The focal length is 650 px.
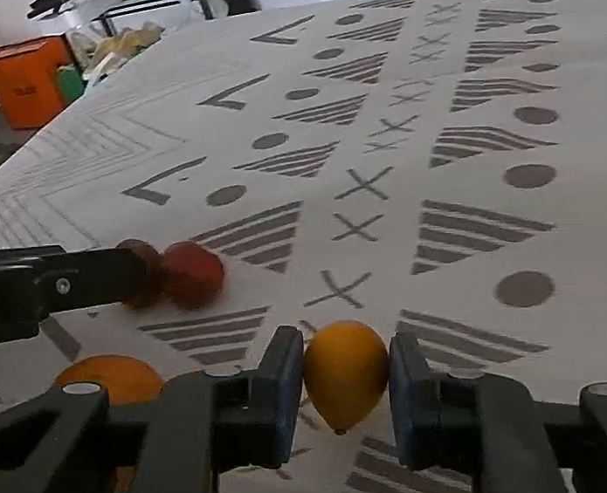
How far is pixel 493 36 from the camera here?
328mm

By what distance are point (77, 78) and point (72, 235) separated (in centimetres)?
192.4

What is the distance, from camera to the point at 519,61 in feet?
0.97

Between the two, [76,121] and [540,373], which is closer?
[540,373]

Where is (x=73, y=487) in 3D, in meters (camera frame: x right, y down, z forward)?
(-0.029, 0.030, 0.074)

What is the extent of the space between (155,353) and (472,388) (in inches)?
5.98

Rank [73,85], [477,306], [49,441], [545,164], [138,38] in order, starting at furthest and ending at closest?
[73,85], [138,38], [545,164], [477,306], [49,441]

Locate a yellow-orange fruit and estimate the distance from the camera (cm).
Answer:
(345, 371), 12.4 cm

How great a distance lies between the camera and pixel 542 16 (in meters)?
0.33

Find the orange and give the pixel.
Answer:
[113,379]

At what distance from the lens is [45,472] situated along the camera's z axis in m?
0.07

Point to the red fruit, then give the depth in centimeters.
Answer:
[192,275], 23.0 centimeters

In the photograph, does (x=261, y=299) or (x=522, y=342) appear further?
(x=261, y=299)

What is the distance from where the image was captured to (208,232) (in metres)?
0.27

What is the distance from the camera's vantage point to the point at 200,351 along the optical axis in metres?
0.22

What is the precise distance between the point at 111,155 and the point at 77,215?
0.190ft

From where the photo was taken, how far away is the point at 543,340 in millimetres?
177

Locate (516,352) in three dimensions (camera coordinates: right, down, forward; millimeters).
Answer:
(60, 31, 178)

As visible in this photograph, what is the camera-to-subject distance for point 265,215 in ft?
0.85

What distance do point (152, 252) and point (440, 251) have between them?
106 mm
